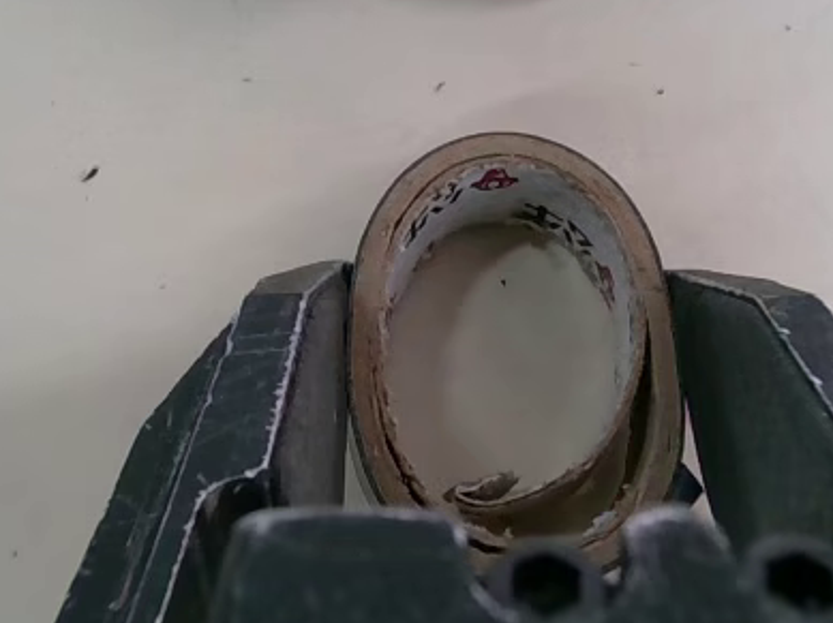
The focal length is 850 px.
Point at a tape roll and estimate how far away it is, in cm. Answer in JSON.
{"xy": [493, 176], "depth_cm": 11.3}
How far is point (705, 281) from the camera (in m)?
0.094
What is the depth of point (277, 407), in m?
0.067
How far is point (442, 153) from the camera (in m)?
0.111
